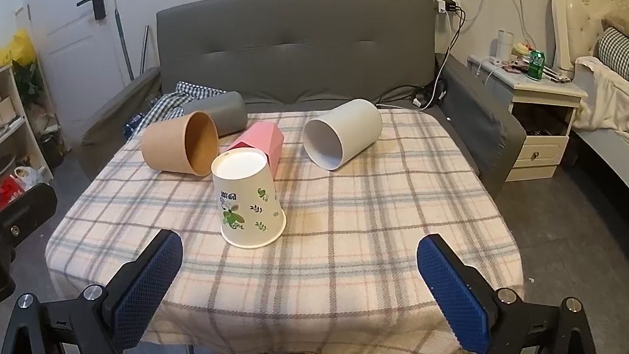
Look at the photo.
If the photo were a map with north at the top, would the printed paper cup located at (251, 213) be south of the brown paper cup located at (182, 144)?
[A] no [B] yes
B
In a coordinate system for this image where y increases upward, would the printed paper cup located at (251, 213) get a lower y value than the brown paper cup located at (182, 144)?
[A] yes [B] no
A
